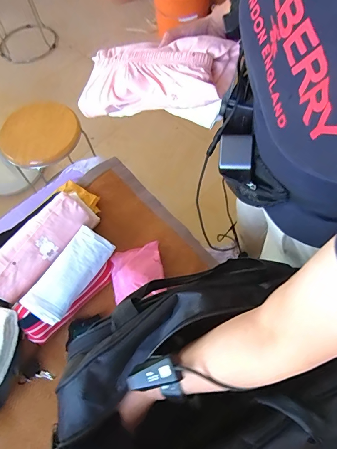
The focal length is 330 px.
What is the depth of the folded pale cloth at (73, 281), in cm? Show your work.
Edge pixels: (102, 236), (35, 316)
Physical size ~ 22.9 cm
Apparent size = sqrt((102 - 35)**2 + (316 - 236)**2) = 104 px
Distance from the camera = focal length * physical size / apparent size = 330 * 22.9 / 104 = 72.7 cm
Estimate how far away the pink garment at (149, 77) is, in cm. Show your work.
Edge pixels: (91, 70), (230, 84)
Physical size ~ 21.4 cm
Apparent size = sqrt((230 - 91)**2 + (84 - 70)**2) = 140 px
Distance from the camera = focal length * physical size / apparent size = 330 * 21.4 / 140 = 50.4 cm
